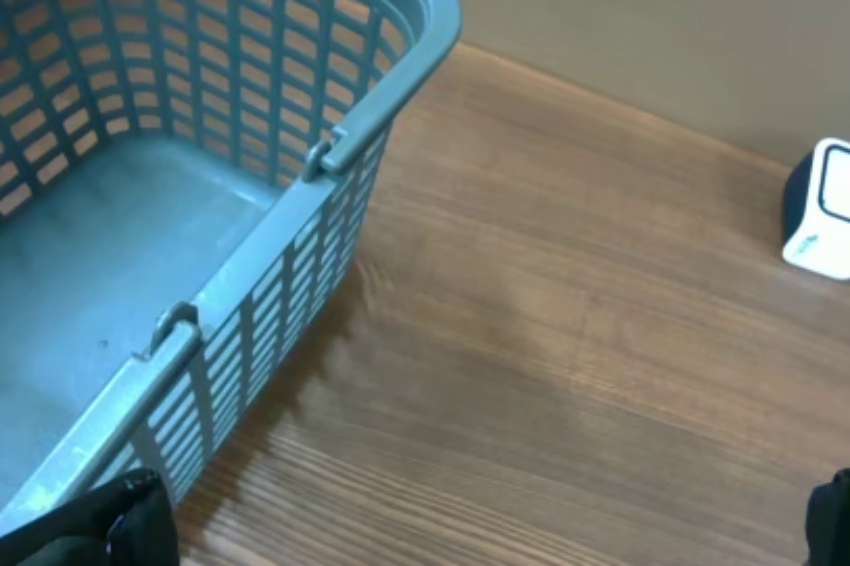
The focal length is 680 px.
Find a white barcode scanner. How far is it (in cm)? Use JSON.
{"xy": [838, 189], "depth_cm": 70.1}
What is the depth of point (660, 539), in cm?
52.7
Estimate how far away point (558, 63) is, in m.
0.79
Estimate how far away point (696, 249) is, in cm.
70.7
